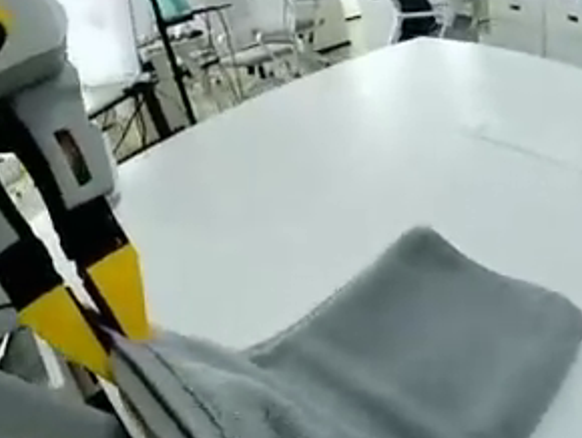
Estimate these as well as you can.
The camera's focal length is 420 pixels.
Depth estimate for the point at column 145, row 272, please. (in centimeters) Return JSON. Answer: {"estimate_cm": 44.2}
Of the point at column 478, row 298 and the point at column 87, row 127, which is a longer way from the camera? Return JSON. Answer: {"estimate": "point at column 478, row 298"}
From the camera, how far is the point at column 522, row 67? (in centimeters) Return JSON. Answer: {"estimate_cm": 86.1}
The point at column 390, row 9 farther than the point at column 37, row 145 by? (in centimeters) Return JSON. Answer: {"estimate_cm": 290.1}
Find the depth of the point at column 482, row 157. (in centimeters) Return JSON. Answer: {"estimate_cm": 51.9}
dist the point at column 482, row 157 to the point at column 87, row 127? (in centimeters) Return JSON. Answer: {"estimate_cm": 49.2}
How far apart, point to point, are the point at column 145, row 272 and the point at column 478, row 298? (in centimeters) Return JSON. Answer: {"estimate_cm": 33.5}
